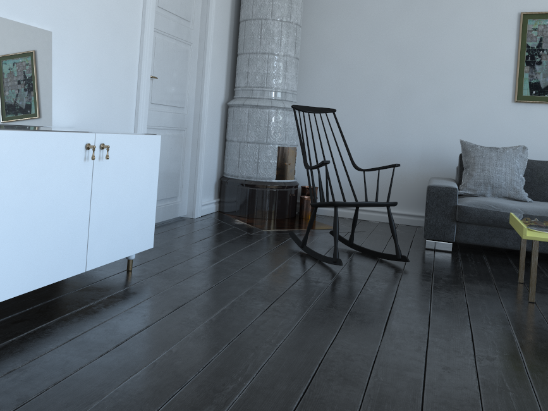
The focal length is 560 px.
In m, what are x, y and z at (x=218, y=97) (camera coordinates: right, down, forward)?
(-0.52, -1.00, 5.09)

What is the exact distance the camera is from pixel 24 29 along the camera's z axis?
8.68 ft

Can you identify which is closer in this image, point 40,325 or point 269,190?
point 40,325

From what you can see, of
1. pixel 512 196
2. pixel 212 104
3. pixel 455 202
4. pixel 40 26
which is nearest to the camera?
pixel 40 26

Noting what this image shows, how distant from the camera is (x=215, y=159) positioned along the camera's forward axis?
17.0 ft

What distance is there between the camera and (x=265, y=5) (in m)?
4.92

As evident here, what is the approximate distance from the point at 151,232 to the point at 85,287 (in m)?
0.48

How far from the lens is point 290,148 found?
5170 millimetres

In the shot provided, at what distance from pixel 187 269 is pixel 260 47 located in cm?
258

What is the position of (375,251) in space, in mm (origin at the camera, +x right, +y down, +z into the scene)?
(680, 306, 3832)

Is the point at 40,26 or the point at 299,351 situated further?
the point at 40,26

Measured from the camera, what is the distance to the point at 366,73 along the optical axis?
5340 millimetres

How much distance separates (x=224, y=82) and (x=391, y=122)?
165cm

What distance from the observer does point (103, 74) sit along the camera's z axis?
334cm

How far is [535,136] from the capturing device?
498 centimetres

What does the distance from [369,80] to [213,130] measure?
1.60 m

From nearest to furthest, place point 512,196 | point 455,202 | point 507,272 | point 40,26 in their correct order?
point 40,26 < point 507,272 < point 455,202 < point 512,196

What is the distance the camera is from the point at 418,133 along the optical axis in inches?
207

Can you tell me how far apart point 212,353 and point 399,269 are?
1.80 meters

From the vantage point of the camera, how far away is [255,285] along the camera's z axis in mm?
2938

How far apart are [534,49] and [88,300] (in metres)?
4.35

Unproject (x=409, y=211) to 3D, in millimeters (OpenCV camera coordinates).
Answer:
(1292, 51, 5369)

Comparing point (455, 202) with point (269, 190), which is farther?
point (269, 190)
